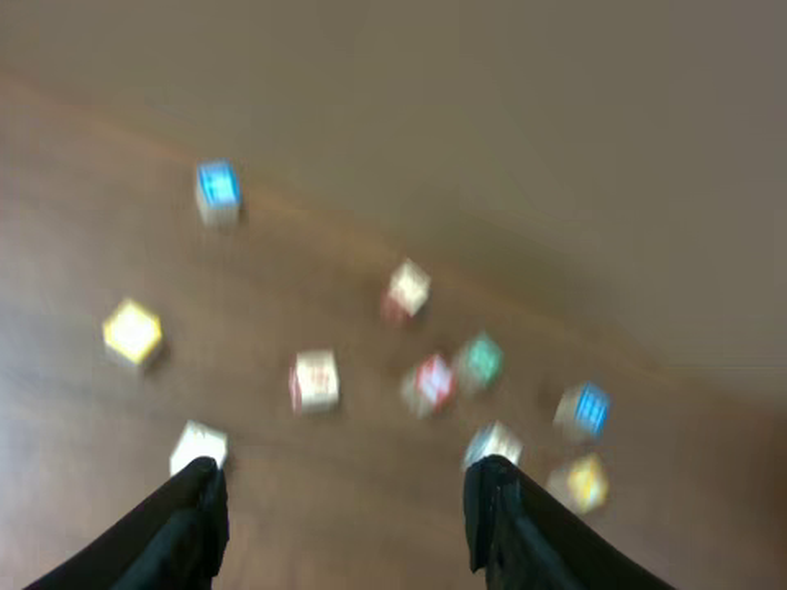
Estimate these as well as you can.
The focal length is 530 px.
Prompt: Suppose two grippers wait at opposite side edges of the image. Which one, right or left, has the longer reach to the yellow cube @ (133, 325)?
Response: right

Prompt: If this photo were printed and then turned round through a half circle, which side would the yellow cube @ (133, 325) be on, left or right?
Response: right

